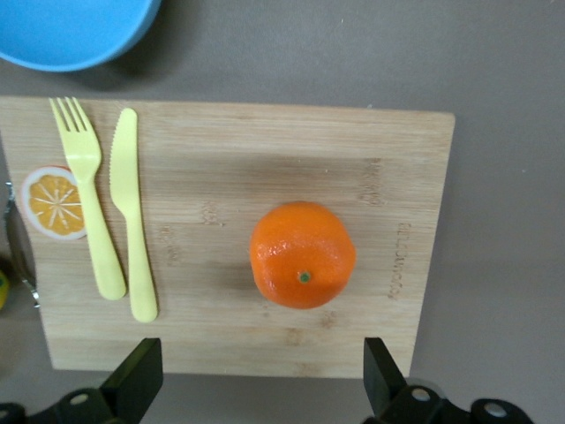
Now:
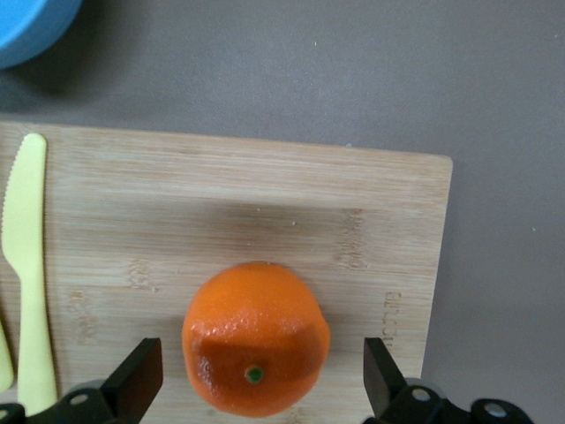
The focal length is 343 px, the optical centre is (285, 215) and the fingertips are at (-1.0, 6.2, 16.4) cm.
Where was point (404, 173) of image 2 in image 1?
[415, 128]
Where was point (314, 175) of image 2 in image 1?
[342, 132]
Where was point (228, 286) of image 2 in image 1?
[281, 218]
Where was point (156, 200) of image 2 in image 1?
[220, 156]
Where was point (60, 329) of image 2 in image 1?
[154, 255]
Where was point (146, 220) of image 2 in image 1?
[214, 172]
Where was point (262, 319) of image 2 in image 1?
[308, 239]
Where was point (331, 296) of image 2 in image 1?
[356, 226]
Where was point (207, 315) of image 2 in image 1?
[268, 238]
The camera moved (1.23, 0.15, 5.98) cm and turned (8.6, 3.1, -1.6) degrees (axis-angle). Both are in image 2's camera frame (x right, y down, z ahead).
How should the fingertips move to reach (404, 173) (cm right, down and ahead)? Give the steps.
Same point in image 1: (415, 128)
Lens distortion: small
Without the rotation = (415, 128) rotated by (-8.6, -3.1, 1.6) degrees = (393, 185)
Shift in y = 185 - 173 = 12 px
Pixels from centre = 185 - 215 = -30 px
Depth = (focal length · move down - pixels from centre · move ahead) / shift = (343 · 0.15 - (-30) · 5.98) / 12 = (51.45 - (-179.4)) / 12 = 230.85 / 12 = 19.2 cm
Right of the camera = (x - centre x) · depth / focal length = (404 - 285) · 19.2 / 343 = 6.7 cm
Down from the camera = (y - centre y) · depth / focal length = (173 - 215) · 19.2 / 343 = -2.4 cm
From the fingertips = (right, down, depth) - fingertips = (6.7, -2.4, 19.2) - (-1.0, 6.2, 16.4) = (7.7, -8.6, 2.8) cm
Is that point where the fingertips would close? no
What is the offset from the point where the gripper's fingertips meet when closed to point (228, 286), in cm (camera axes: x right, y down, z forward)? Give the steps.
Same point in image 1: (281, 218)
Lens distortion: small
Without the rotation = (281, 218) rotated by (-8.6, -3.1, 1.6) degrees = (261, 270)
Shift in x = 261 - 228 = 33 px
Pixels from centre = 261 - 285 = -24 px
Depth = (focal length · move right - pixels from centre · move ahead) / shift = (343 · 1.23 - (-24) · 5.98) / 33 = (421.89 - (-143.52)) / 33 = 565.41 / 33 = 17.1 cm
Right of the camera = (x - centre x) · depth / focal length = (228 - 285) · 17.1 / 343 = -2.8 cm
Down from the camera = (y - centre y) · depth / focal length = (286 - 215) · 17.1 / 343 = 3.5 cm
From the fingertips = (right, down, depth) - fingertips = (-2.8, 3.5, 17.1) - (-1.0, 6.2, 16.4) = (-1.8, -2.7, 0.7) cm
Is that point where the fingertips would close? no
